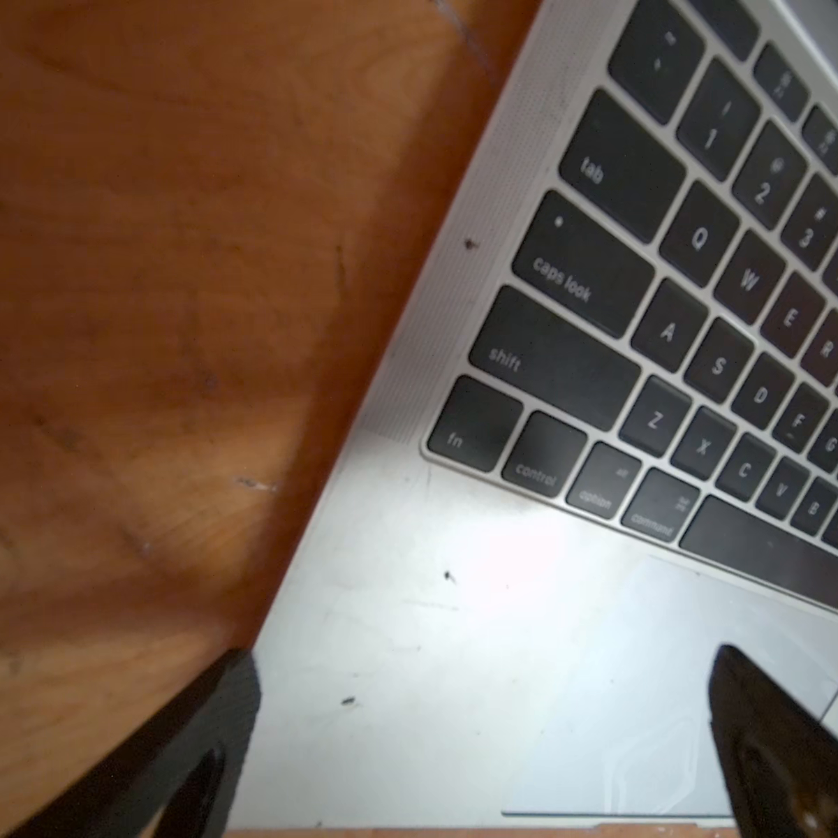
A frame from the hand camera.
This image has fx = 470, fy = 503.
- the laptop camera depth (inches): 4.9
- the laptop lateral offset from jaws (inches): right by 2.8
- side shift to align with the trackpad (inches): right by 1.9
